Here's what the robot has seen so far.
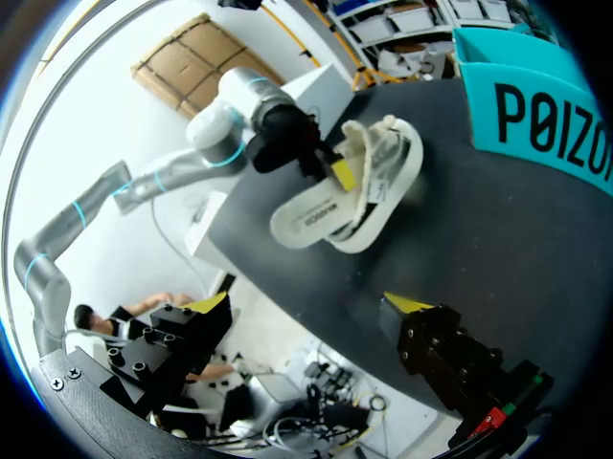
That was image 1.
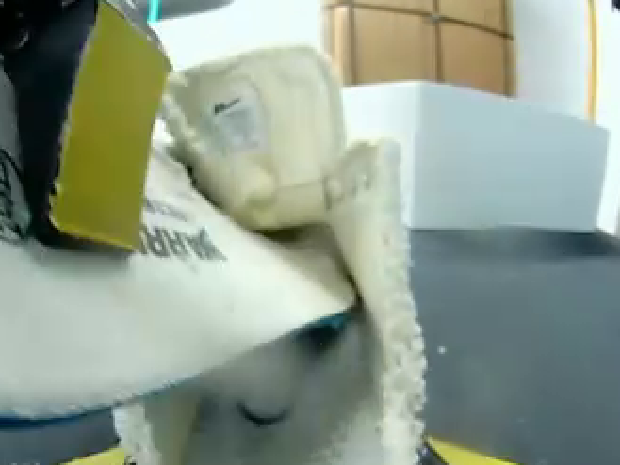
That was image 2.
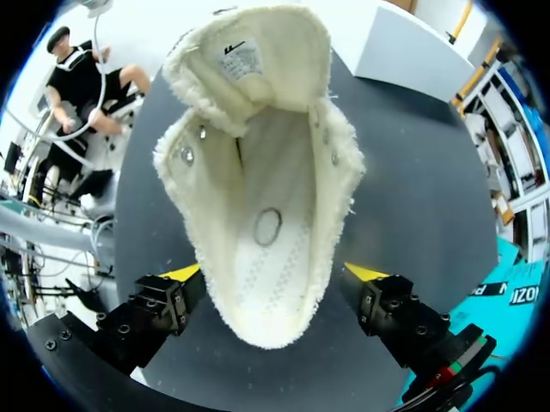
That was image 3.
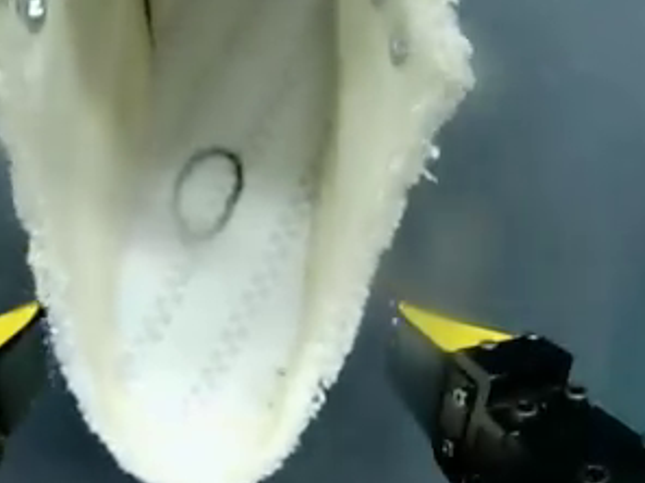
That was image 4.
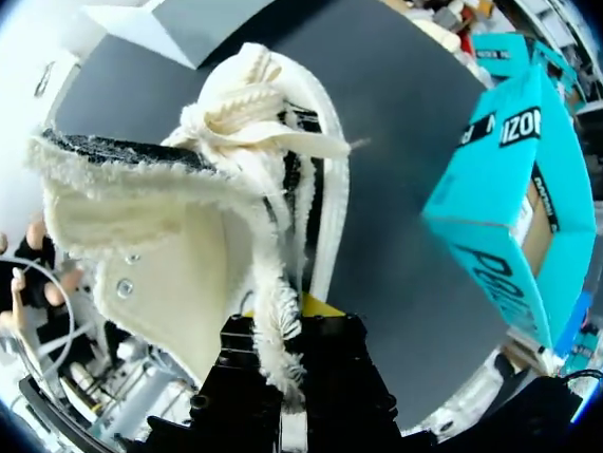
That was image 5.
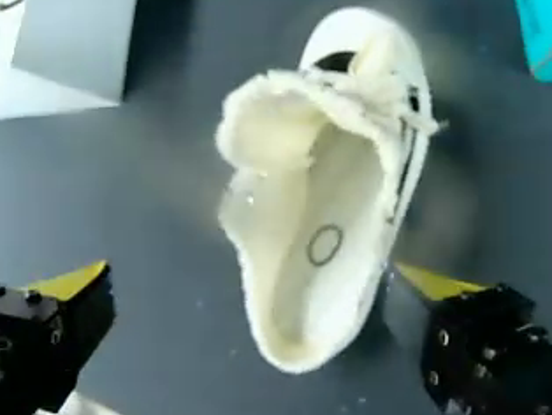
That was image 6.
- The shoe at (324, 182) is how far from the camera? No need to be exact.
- Close to 28cm.
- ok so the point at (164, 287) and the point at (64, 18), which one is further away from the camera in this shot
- Farther: the point at (164, 287)
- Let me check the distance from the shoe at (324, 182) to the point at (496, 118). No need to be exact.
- Roughly 14cm in a straight line.
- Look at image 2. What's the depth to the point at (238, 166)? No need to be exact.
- It's roughly 19cm from the lens.
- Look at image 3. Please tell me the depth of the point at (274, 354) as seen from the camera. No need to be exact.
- Roughly 13cm.
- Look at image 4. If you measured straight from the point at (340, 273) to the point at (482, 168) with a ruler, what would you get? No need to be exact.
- Approximately 11cm.
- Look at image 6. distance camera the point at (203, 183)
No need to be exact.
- Looks like 32cm.
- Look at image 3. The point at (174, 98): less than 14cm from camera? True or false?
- False
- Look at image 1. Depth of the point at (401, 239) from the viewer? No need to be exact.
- Around 26cm.
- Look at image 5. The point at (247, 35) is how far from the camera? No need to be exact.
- That's 24cm.
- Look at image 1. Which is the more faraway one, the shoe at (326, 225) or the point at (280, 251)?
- I'd go with the point at (280, 251).
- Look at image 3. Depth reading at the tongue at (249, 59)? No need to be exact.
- I'd estimate 9cm.
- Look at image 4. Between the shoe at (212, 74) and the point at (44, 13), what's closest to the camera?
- The point at (44, 13) is nearer.
